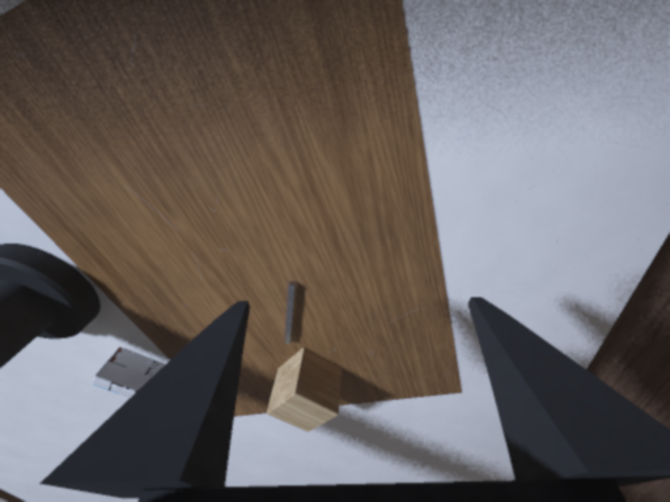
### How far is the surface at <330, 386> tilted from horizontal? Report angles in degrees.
90

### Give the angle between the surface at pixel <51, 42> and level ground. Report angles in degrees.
0

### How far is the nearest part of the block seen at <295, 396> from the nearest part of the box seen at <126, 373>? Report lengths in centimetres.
11.2

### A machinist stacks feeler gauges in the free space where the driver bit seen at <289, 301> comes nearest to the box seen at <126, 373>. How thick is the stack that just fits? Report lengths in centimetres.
13.6

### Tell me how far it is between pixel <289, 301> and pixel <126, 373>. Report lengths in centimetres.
18.6

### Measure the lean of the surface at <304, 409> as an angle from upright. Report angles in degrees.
90

